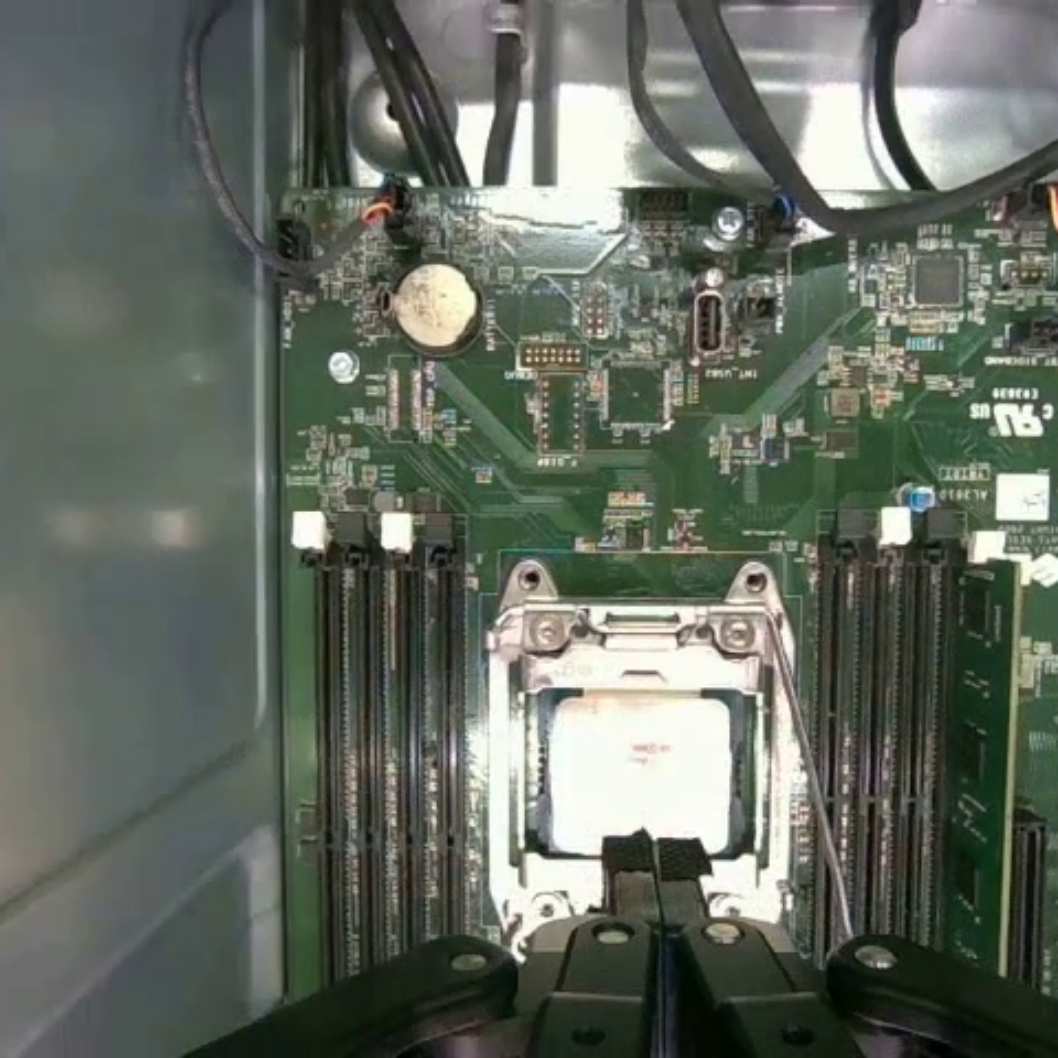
Straight-line distance, the narrow green memory stick @ (984, 748) to the round silver coin battery @ (435, 309)? Report lengths in cm. Answer in JSON.
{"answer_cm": 16.5}

For my lab report, what is the width of the round silver coin battery? Report lengths in cm. Answer in JSON.
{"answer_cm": 2.0}

